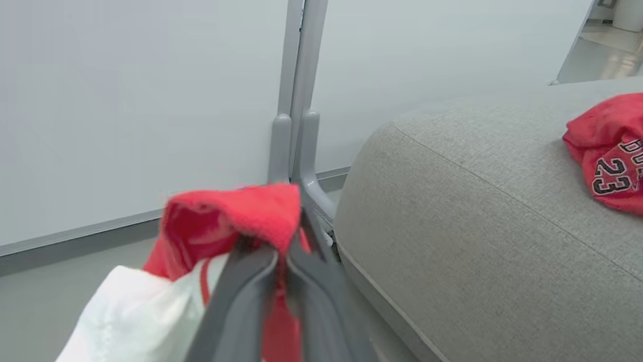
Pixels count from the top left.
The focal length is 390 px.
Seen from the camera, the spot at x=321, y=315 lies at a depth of 68 millimetres.
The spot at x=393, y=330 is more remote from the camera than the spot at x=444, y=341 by 114 millimetres.
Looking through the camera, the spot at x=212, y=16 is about 567 millimetres away.
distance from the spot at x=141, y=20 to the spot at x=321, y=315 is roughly 564 millimetres
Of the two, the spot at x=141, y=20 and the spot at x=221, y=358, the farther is the spot at x=141, y=20.
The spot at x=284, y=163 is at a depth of 788 millimetres.
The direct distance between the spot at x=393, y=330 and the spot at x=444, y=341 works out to 125 millimetres.
